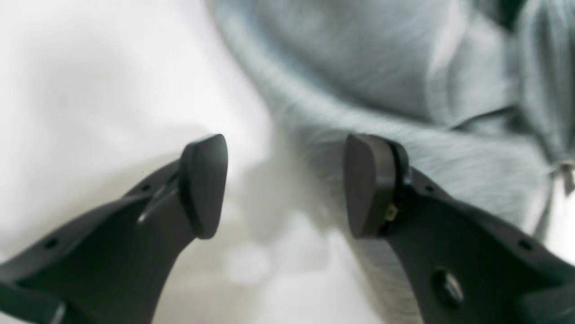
What's the as-the-crow-flies distance from the spot at pixel (x=315, y=192) to the spot at pixel (x=272, y=237) in metres? Answer: 0.033m
If I'm looking through this camera, how far away is the spot at pixel (x=355, y=281) in metres? Answer: 0.132m
Camera-to-spot at pixel (x=223, y=122) range in metres? Answer: 0.126m
